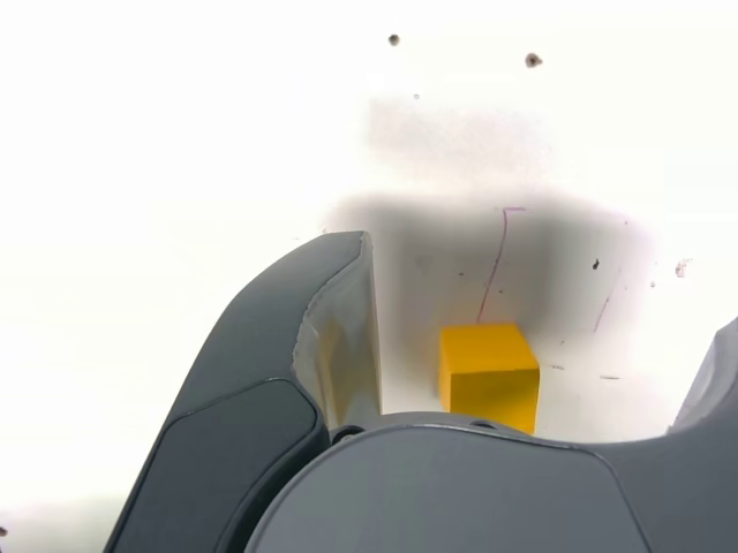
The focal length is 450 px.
From the viewpoint of this photo, the spot at pixel 100,309 is 23.2 cm away.
As the crow flies, the yellow cube at 488,375 to the spot at pixel 193,73 is 18.2 cm.
Seen from the camera, the yellow cube at 488,375 lies at a depth of 20.1 cm.
The camera's distance to the spot at pixel 193,73 comes out to 18.8 cm.
The distance between the lens and the spot at pixel 175,282 is 22.6 cm.
